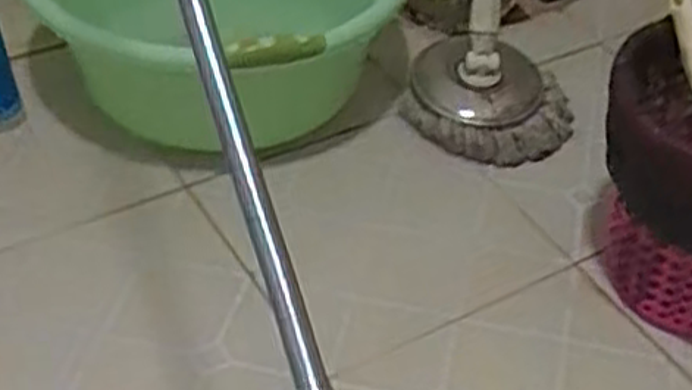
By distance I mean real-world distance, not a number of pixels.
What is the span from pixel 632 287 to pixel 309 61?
37.7 cm

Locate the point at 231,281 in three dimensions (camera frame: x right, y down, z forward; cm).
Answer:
(-10.5, 8.0, 90.2)

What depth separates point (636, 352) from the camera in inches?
35.00

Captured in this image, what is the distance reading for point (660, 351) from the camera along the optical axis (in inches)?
34.98

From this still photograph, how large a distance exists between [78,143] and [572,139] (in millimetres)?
550

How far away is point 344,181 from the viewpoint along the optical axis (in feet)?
3.391

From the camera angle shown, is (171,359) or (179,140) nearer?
(171,359)

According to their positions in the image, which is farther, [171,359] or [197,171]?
[197,171]

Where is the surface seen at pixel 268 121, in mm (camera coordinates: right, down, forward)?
(-82, -78, 1048)

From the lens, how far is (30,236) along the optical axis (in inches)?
37.23

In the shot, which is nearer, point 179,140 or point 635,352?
point 635,352

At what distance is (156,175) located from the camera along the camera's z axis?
102.4cm

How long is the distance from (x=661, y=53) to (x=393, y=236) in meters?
0.323

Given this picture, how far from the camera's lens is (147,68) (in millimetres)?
912

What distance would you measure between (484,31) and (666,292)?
1.332 feet

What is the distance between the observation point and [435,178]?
1057mm

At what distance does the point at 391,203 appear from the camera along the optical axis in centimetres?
103.2

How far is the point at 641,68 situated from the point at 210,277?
44.5cm

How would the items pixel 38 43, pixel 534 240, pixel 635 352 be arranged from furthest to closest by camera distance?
pixel 38 43 > pixel 534 240 > pixel 635 352

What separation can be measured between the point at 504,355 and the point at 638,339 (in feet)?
0.432

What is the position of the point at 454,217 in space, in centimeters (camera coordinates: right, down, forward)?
(11.5, 2.3, 102.3)

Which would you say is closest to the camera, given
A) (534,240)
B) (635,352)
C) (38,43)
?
(635,352)

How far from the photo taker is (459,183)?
3.467 feet
